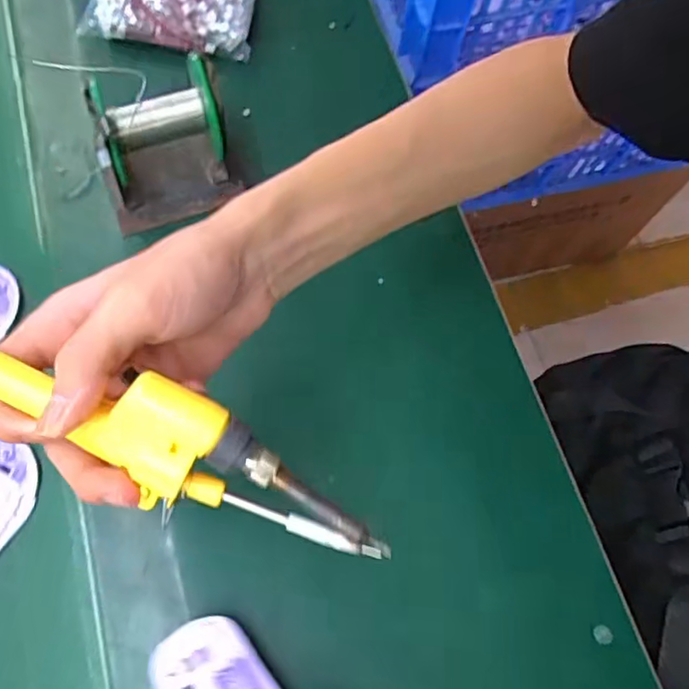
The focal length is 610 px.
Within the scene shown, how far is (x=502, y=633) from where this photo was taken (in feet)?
1.175

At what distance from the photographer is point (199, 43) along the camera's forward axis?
1.571 ft

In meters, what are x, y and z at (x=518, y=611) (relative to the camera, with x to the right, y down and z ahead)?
(0.100, 0.156, 0.362)

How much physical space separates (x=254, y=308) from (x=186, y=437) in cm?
8.1

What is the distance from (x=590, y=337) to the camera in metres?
1.211

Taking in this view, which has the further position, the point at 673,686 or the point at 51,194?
the point at 51,194

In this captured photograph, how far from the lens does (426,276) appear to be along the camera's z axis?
44.4cm

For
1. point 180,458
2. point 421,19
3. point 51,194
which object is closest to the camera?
point 180,458

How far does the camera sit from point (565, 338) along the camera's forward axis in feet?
3.964

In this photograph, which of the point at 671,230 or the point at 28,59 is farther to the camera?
the point at 671,230

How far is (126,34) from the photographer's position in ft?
1.560

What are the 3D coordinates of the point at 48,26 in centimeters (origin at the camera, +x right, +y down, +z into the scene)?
(-24.3, -25.9, 48.6)

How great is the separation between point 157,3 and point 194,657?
0.459 m

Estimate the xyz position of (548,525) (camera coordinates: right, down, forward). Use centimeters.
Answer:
(12.5, 11.2, 38.7)

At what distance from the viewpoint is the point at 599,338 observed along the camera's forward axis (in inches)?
47.53

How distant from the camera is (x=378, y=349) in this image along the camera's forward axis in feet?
1.435

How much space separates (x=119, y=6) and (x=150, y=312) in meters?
0.363

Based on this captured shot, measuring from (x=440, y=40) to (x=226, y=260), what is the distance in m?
0.411

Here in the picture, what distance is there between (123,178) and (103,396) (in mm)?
230

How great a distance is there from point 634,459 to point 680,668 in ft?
0.418

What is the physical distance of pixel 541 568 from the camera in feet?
1.231

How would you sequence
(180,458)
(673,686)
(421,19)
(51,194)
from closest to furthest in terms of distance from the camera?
(180,458) → (673,686) → (51,194) → (421,19)

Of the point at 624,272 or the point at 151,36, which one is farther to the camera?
the point at 624,272
